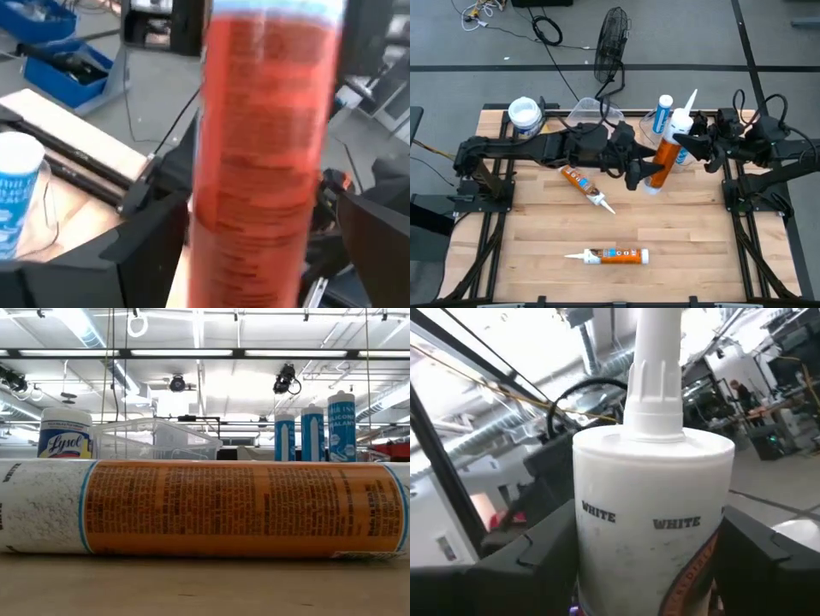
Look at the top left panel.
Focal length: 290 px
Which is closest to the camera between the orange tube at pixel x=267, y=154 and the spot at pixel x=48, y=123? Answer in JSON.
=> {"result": "orange tube at pixel x=267, y=154"}
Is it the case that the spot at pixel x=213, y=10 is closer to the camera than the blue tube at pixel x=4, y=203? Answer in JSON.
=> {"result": true}
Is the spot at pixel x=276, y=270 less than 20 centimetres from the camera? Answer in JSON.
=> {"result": true}
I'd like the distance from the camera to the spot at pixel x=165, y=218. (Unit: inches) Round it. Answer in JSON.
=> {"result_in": 3}
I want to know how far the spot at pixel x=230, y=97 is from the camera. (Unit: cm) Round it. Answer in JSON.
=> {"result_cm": 9}
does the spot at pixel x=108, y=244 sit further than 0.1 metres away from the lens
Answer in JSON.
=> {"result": false}
